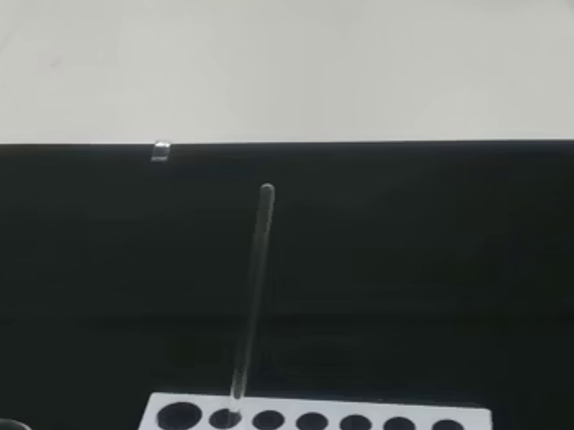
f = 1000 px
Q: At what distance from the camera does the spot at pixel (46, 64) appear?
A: roughly 3.0 m
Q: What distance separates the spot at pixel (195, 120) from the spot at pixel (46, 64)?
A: roughly 0.6 m
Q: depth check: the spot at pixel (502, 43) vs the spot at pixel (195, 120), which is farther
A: the spot at pixel (502, 43)
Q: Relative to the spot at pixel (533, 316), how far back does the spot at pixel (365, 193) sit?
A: roughly 0.2 m
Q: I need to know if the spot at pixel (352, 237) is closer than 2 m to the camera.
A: yes
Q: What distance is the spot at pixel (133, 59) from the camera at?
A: roughly 3.1 m
